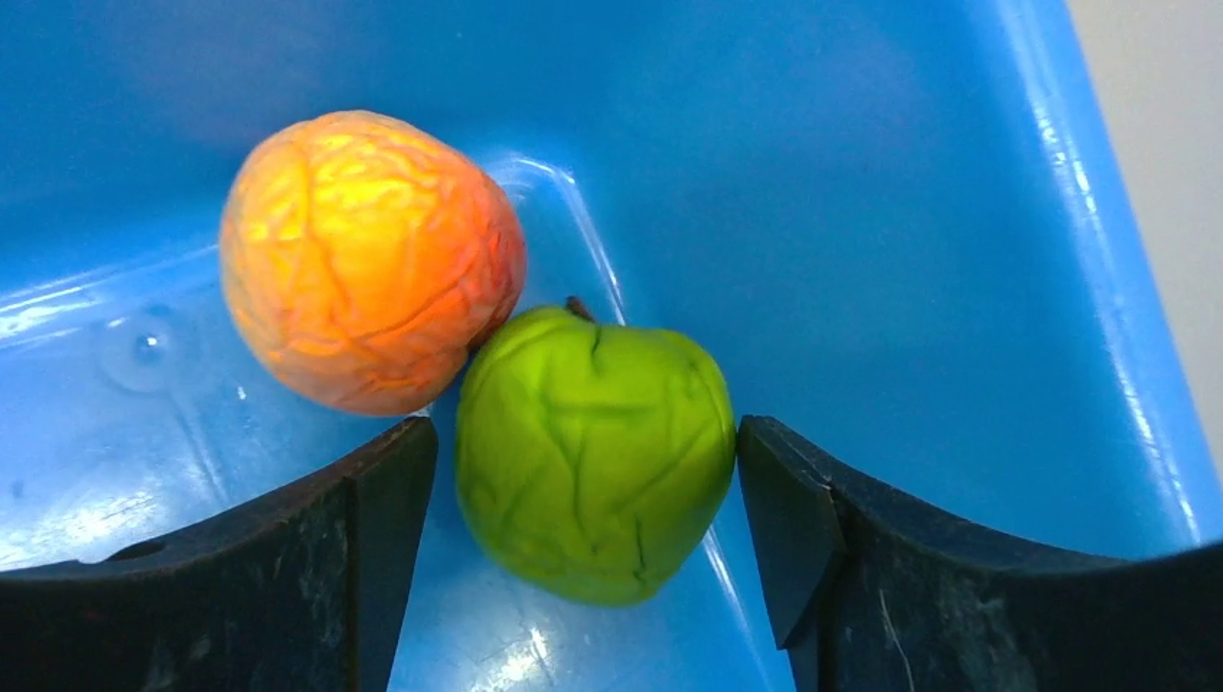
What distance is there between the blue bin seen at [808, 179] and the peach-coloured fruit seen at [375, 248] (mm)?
Around 85 millimeters, point to point.
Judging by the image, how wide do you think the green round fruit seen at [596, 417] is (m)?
Around 0.059 meters across.
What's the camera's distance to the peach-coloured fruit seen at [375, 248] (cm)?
It's about 11.4 centimeters away.
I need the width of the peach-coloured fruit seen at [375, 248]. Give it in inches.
Somewhere near 2.2 inches.
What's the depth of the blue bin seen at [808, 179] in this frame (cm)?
That's 12.5 centimeters.
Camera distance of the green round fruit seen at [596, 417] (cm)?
12.1 centimeters from the camera.
